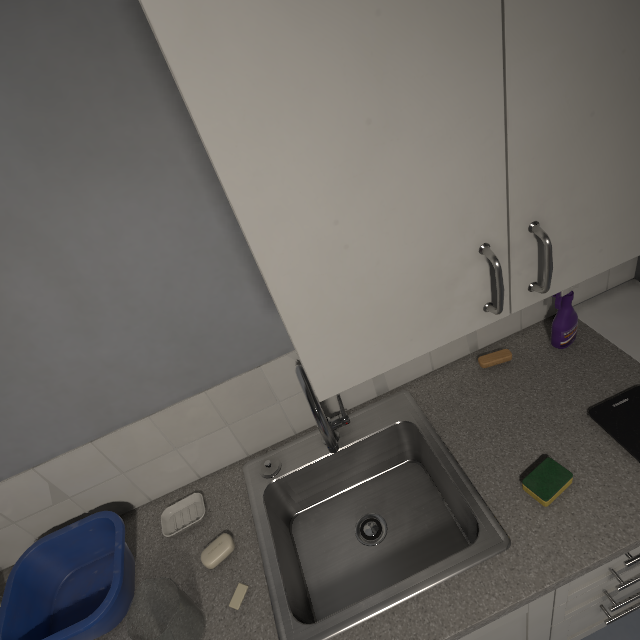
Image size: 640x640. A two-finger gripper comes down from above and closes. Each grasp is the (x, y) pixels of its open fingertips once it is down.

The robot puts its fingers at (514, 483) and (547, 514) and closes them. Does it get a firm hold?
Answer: No

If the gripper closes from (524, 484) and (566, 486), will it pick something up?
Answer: No

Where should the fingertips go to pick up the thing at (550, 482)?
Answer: [[529, 470], [565, 497]]

